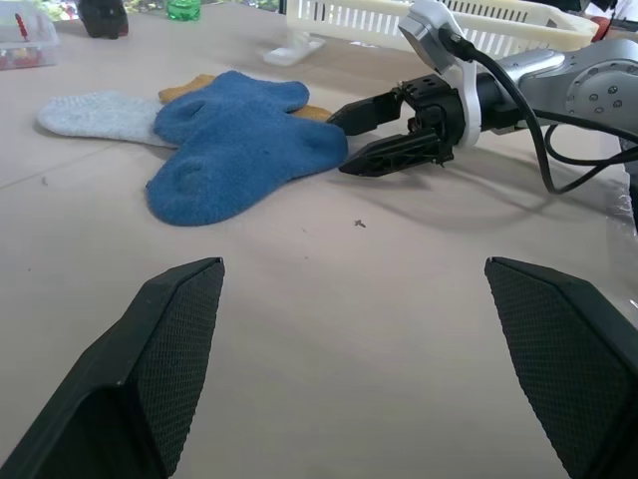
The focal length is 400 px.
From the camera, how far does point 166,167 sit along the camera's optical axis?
26.6 centimetres

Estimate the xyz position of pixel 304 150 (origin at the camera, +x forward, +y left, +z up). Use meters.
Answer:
(0.309, 0.012, 0.071)

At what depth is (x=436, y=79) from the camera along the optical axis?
29.8 centimetres

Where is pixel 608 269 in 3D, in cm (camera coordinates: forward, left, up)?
(24.5, -18.3, -1.8)

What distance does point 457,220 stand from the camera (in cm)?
27.2

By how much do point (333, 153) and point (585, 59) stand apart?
7.53 inches

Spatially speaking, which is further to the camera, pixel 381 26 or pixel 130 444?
pixel 381 26

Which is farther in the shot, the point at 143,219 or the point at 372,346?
the point at 143,219

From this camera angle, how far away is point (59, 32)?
1.724ft

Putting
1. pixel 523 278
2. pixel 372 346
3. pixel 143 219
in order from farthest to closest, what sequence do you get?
1. pixel 143 219
2. pixel 372 346
3. pixel 523 278

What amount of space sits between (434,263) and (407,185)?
0.089 meters

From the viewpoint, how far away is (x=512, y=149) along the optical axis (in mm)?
376

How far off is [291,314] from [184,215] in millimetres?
97

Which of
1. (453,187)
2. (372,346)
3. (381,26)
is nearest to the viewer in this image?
(372,346)

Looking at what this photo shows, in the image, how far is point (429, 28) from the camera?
0.250m

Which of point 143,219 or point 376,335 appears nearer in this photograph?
point 376,335

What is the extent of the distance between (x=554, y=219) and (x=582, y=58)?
0.116m

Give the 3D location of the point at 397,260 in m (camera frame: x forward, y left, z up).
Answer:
(0.233, -0.046, -0.012)

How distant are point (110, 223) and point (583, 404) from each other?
0.243 metres

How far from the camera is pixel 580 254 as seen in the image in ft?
0.835

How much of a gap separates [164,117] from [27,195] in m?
0.113

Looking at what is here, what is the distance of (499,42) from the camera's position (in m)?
0.403

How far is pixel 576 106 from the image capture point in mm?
277
